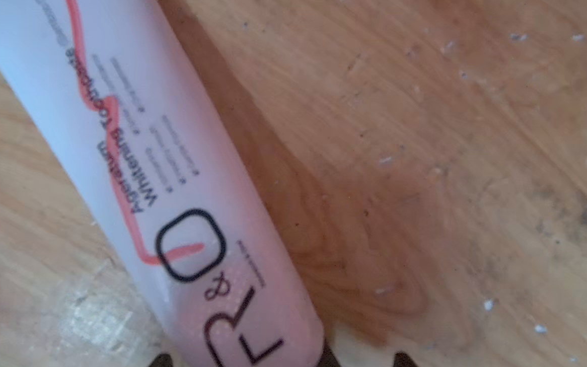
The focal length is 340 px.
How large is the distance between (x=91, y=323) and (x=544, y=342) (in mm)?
139

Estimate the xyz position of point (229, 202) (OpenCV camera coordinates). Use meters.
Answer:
(-0.015, 0.004, 0.078)

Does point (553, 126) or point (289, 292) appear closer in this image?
point (289, 292)

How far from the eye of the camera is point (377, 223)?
103mm

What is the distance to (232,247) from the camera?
7.6cm

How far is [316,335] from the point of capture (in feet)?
0.267

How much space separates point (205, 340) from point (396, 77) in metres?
0.083

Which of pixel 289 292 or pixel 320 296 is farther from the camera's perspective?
pixel 320 296

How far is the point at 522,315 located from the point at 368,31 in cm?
9.4

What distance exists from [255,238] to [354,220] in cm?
3.6

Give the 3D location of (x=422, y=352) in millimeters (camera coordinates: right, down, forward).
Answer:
(39, 49, 106)

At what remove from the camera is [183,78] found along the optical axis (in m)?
0.083

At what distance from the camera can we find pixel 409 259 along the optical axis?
104 millimetres

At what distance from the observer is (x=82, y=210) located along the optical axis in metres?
0.095

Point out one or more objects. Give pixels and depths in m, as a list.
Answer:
- white-to-pink toothpaste tube (114, 105): 0.077 m

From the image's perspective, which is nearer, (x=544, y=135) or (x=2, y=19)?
(x=2, y=19)

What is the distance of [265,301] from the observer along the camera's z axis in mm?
76

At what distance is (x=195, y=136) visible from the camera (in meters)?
0.079
